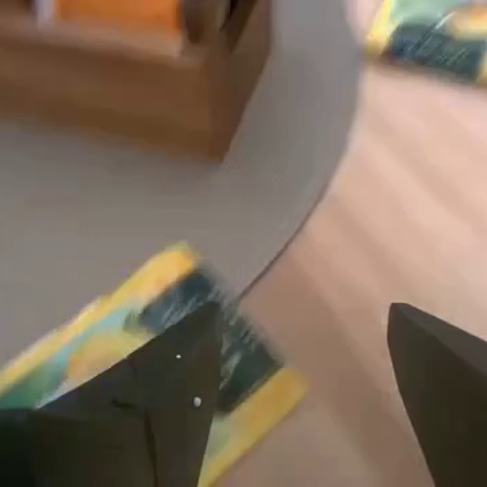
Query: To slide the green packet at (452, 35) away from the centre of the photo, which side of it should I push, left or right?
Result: left
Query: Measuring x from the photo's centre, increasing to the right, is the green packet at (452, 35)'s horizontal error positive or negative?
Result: positive
